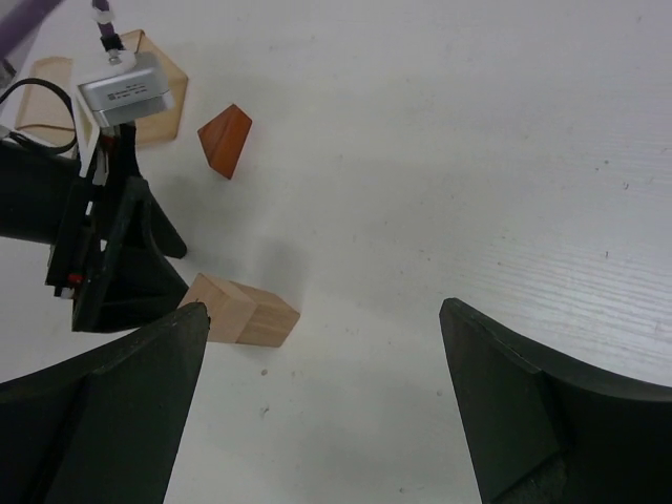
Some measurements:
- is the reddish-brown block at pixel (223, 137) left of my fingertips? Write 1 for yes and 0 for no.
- 1
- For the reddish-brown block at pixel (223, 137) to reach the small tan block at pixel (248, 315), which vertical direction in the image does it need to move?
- down
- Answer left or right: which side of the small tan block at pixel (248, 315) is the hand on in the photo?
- right
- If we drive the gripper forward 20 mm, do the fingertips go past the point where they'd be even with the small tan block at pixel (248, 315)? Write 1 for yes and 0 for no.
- 0
